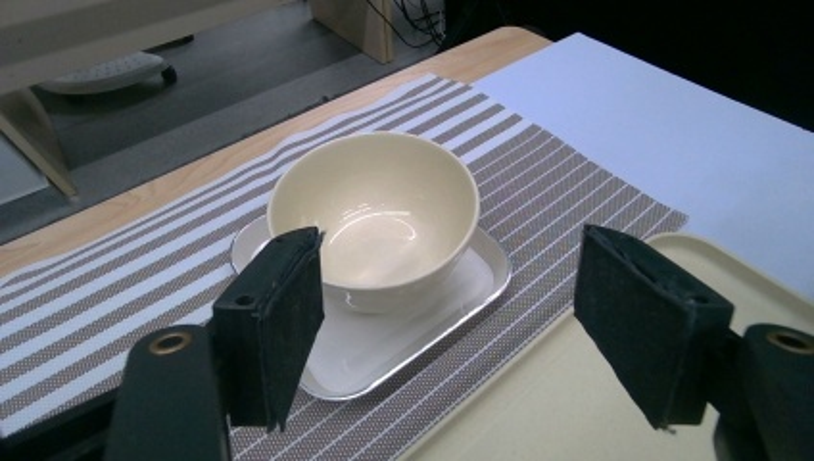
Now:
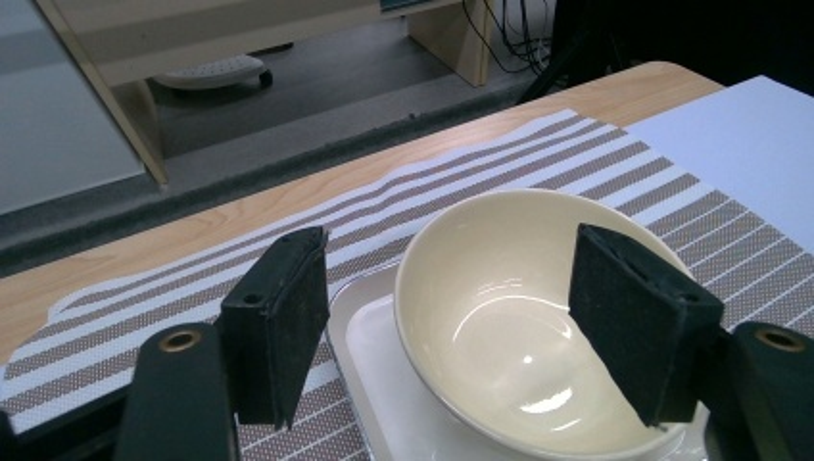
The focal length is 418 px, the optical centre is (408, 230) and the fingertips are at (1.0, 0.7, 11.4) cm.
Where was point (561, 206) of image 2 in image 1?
[397, 143]
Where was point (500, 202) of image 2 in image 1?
[348, 146]
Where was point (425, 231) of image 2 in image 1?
[290, 172]
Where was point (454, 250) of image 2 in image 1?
[317, 186]
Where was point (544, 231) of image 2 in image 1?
[386, 164]
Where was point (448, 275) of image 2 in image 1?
[315, 205]
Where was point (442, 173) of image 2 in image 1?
[325, 136]
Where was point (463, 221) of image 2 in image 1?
[321, 163]
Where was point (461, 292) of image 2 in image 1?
[329, 219]
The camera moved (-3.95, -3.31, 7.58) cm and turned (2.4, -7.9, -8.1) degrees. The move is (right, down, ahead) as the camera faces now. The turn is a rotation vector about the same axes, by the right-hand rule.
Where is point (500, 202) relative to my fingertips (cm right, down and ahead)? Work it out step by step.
Match in image 1: (348, 146)
Lens distortion: small
With the camera's turn undone = (348, 146) rotated by (-2.4, 7.9, 8.1) degrees = (417, 161)
Disparity in x = 417 - 500 = -83 px
Pixels from centre = 417 - 408 = 9 px
Depth = (focal length * move right - pixels from centre * move ahead) / disparity = (418 * (-3.95) - 9 * 7.58) / (-83) = (-1651.1 - 68.22) / (-83) = -1719.32 / (-83) = 20.7 cm
Right of the camera = (x - centre x) * depth / focal length = (500 - 408) * 20.7 / 418 = 4.6 cm
Down from the camera = (y - centre y) * depth / focal length = (202 - 230) * 20.7 / 418 = -1.4 cm
From the fingertips = (right, down, depth) - fingertips = (4.6, -1.4, 20.7) - (1.0, 0.7, 11.4) = (3.6, -2.1, 9.3) cm
If I closed now, would that point be between the fingertips? no
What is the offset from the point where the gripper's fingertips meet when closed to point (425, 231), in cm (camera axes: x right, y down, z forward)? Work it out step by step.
Match in image 1: (290, 172)
Lens distortion: small
With the camera's turn undone = (290, 172) rotated by (-2.4, 7.9, 8.1) degrees = (358, 180)
Disparity in x = 358 - 425 = -67 px
Pixels from centre = 358 - 408 = -50 px
Depth = (focal length * move right - pixels from centre * move ahead) / disparity = (418 * (-3.95) - (-50) * 7.58) / (-67) = (-1651.1 - (-379)) / (-67) = -1272.1 / (-67) = 19.0 cm
Right of the camera = (x - centre x) * depth / focal length = (425 - 408) * 19.0 / 418 = 0.8 cm
Down from the camera = (y - centre y) * depth / focal length = (231 - 230) * 19.0 / 418 = 0.0 cm
From the fingertips = (right, down, depth) - fingertips = (0.8, 0.0, 19.0) - (1.0, 0.7, 11.4) = (-0.2, -0.7, 7.6) cm
If I closed now, would that point be between the fingertips? no
